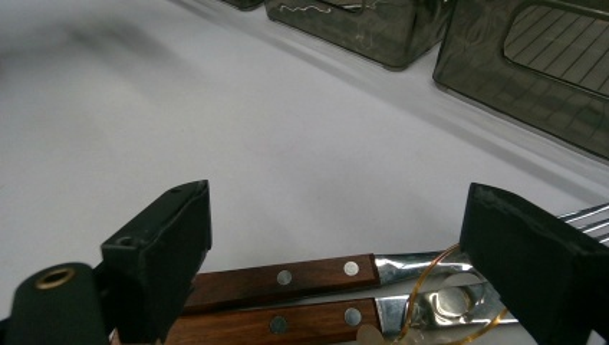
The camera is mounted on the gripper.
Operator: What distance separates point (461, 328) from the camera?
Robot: roughly 0.109 m
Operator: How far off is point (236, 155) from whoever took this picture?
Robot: roughly 0.180 m
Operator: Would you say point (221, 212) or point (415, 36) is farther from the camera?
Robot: point (415, 36)
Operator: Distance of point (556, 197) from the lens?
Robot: roughly 0.145 m
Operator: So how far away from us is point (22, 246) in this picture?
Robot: roughly 0.153 m
